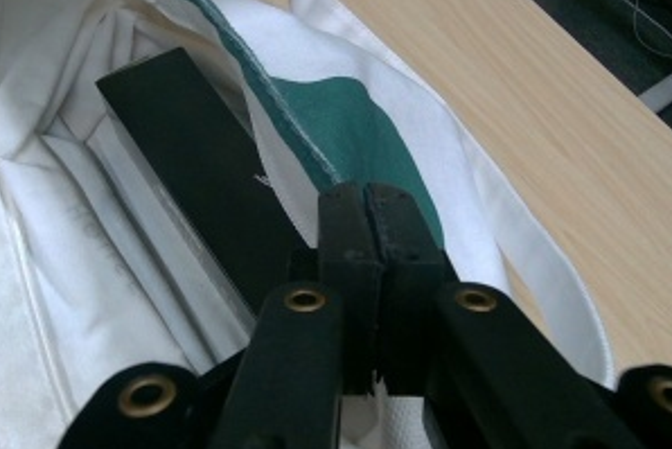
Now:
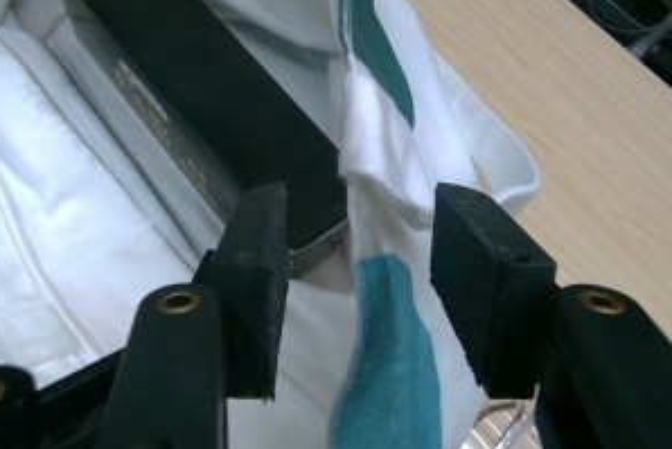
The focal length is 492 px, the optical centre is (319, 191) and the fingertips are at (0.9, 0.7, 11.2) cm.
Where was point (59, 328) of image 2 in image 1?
out of view
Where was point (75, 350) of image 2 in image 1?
out of view
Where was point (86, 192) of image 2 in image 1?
[122, 318]
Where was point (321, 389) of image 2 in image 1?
out of view
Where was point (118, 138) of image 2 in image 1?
[155, 258]
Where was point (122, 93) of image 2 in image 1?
[161, 202]
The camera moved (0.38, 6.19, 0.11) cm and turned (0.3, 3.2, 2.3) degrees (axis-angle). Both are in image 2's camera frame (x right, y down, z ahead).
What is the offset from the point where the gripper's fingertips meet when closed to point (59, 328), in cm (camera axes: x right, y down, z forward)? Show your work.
Match in image 1: out of view, so can't triangulate
Depth by eye ≈ 18.1 cm
Right of the camera = (x - centre x) · depth / focal length = (59 - 319) · 18.1 / 492 = -9.6 cm
Down from the camera = (y - centre y) · depth / focal length = (328 - 191) · 18.1 / 492 = 5.0 cm
Offset = (right, down, depth) - fingertips = (-9.6, 5.0, 18.1) - (0.9, 0.7, 11.2) = (-10.5, 4.3, 6.9) cm
Is that point where the fingertips would close? no
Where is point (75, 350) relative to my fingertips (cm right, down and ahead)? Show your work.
Match in image 1: out of view, so can't triangulate
Depth by eye ≈ 17.8 cm
Right of the camera = (x - centre x) · depth / focal length = (75 - 319) · 17.8 / 492 = -8.8 cm
Down from the camera = (y - centre y) · depth / focal length = (350 - 191) · 17.8 / 492 = 5.8 cm
Offset = (right, down, depth) - fingertips = (-8.8, 5.8, 17.8) - (0.9, 0.7, 11.2) = (-9.7, 5.1, 6.6) cm
Is that point where the fingertips would close? no
